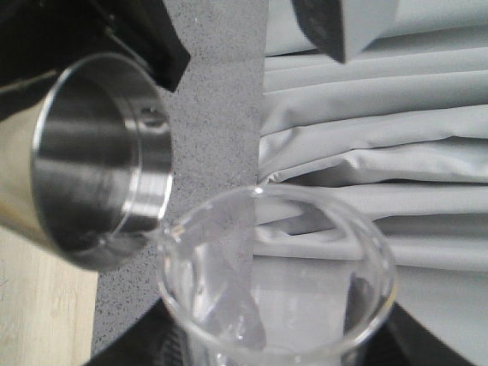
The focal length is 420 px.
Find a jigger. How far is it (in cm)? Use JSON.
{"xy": [86, 136], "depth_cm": 10.1}
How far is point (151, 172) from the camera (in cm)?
10.8
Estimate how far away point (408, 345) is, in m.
0.082
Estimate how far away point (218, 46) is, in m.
0.474
